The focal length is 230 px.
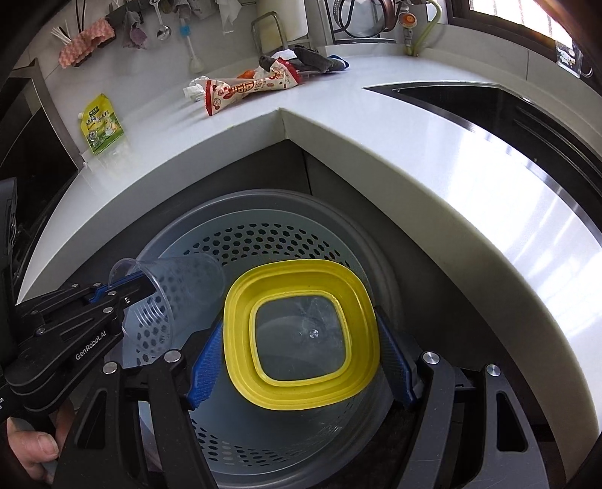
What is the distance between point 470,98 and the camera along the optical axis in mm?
235

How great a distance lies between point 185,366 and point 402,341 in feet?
0.281

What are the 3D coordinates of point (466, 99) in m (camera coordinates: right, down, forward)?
(0.262, -0.251, 0.234)

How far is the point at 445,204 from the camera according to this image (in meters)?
0.085

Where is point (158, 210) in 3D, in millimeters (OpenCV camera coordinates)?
(-152, -48, 206)

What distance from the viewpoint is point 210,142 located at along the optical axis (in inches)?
7.20

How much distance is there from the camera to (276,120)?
0.197 m

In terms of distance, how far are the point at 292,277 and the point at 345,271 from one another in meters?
0.028

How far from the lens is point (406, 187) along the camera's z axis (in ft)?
0.338

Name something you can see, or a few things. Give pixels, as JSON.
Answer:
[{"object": "yellow lid", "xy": [301, 327]}]

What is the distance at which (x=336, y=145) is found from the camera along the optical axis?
0.464 ft

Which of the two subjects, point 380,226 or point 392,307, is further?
point 380,226

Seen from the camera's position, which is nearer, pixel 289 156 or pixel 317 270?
pixel 317 270

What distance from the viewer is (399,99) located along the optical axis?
0.165 m

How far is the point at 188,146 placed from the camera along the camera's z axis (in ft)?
0.588

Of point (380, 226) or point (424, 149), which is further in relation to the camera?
point (380, 226)

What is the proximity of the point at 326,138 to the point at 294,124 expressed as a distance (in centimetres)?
5.4

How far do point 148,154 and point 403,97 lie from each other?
0.924 feet
